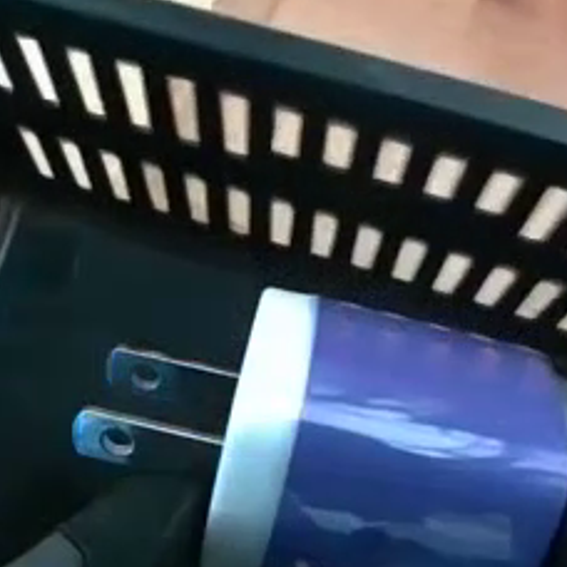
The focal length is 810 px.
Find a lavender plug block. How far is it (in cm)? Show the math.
Pixel: (394, 491)
Opposite edges: (228, 429), (561, 513)
Size in the image = √((561 - 228)² + (513 - 429)²) = 343 px
Actual size ≈ 3.4 cm
Distance = focal length × actual size / size in the image = 810 × 3.4 / 343 = 8.0 cm
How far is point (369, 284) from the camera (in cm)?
13.6
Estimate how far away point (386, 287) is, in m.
0.136
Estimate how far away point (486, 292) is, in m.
0.133
